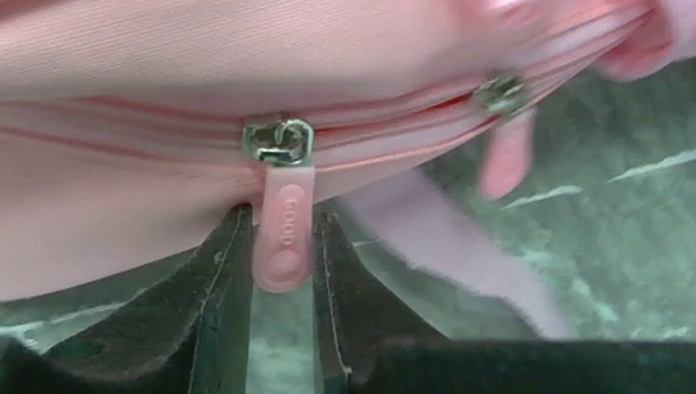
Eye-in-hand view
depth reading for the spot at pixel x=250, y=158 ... 13.0 centimeters.
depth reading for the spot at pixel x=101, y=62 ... 9.7 centimeters.
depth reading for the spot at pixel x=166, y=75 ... 10.4 centimeters.
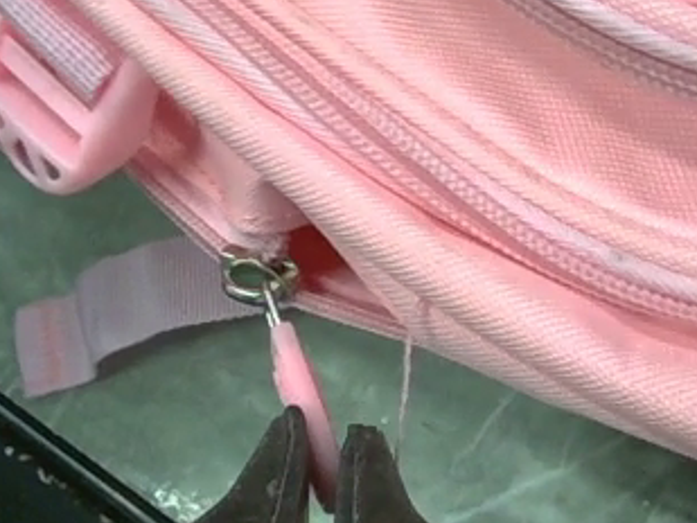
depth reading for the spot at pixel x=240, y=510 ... 10.6 centimeters.
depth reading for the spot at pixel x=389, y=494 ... 10.9 centimeters.
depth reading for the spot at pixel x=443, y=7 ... 13.9 centimeters.
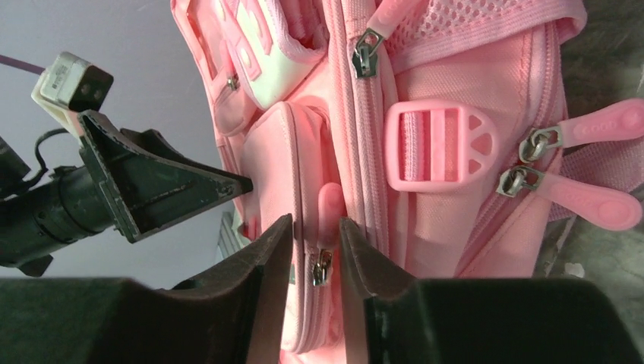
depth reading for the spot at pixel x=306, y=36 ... 15.2 centimeters.
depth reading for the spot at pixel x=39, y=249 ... 27.3 centimeters.
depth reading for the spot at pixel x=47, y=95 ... 25.8 centimeters.
